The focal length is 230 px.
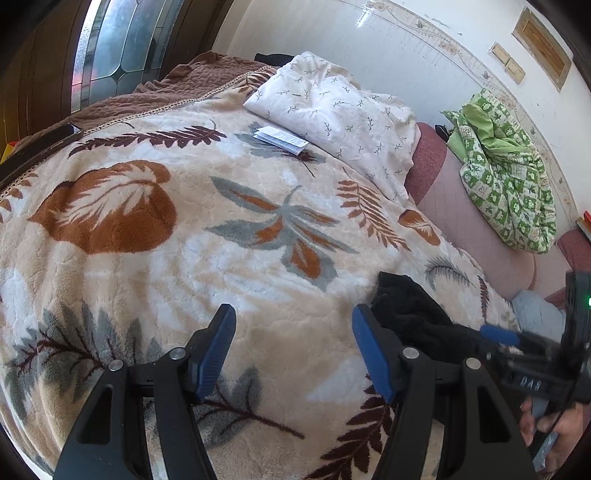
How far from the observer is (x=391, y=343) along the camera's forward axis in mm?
83

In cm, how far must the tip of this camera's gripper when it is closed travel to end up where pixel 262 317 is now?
2.8

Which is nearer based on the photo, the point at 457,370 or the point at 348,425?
the point at 457,370

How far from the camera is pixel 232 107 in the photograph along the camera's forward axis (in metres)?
0.374

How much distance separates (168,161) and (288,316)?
190mm

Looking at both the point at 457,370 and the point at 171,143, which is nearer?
the point at 457,370

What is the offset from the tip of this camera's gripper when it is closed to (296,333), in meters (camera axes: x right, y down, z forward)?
(0.002, 0.022, 0.014)

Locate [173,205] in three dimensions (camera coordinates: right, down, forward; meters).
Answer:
(-0.100, -0.035, 0.166)

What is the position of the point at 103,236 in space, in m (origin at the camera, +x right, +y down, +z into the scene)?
(-0.132, -0.008, 0.116)

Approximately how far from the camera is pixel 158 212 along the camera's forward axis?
0.153 meters

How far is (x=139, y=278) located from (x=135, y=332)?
0.036m

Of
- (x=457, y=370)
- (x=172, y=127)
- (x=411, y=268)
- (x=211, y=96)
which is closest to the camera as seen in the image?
(x=457, y=370)

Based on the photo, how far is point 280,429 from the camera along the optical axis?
0.343 feet

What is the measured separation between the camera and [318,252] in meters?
0.228

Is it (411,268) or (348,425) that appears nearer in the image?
(348,425)

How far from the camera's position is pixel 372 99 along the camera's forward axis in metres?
0.457

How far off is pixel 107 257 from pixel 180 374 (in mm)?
105

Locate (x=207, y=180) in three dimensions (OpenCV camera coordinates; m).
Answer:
(-0.086, -0.067, 0.206)

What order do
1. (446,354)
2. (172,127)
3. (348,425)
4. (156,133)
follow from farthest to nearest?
(172,127)
(156,133)
(446,354)
(348,425)

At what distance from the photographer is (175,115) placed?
0.941 feet

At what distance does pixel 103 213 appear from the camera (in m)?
0.123

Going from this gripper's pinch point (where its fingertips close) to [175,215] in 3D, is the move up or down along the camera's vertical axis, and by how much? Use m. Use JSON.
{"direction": "up", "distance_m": 0.061}

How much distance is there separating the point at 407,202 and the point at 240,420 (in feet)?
1.798

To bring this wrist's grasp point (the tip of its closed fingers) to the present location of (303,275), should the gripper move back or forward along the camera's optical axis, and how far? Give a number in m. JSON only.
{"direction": "forward", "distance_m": 0.062}

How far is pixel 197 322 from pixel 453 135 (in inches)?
28.80

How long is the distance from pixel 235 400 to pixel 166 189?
16.7 centimetres

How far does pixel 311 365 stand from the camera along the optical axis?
0.137 m
